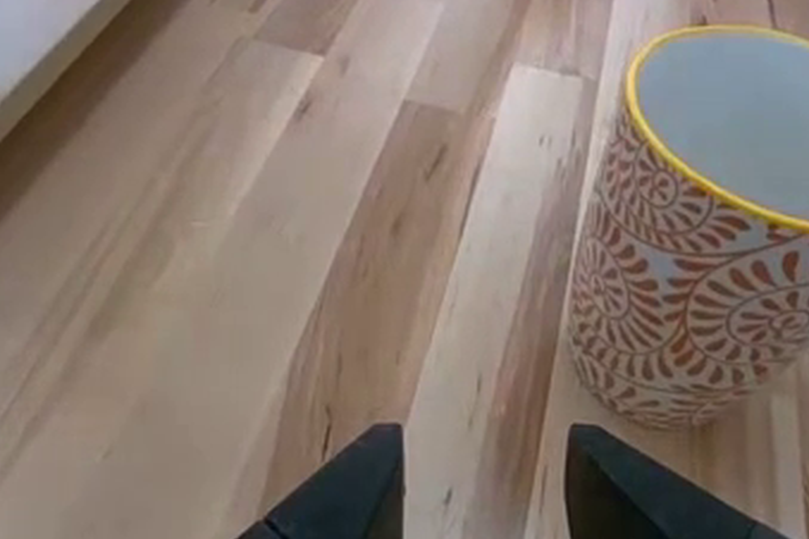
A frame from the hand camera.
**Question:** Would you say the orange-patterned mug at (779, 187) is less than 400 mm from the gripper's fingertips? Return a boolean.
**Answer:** True

